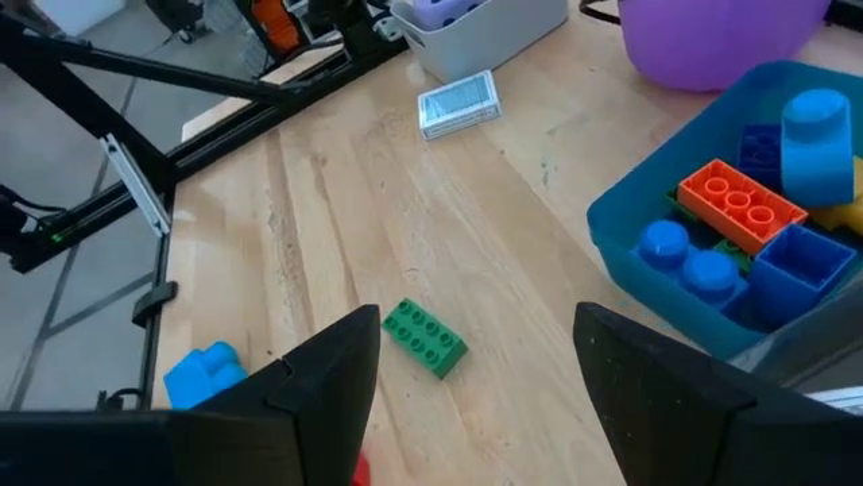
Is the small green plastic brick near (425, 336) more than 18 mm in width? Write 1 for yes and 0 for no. 1
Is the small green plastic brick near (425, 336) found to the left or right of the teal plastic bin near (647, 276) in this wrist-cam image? Left.
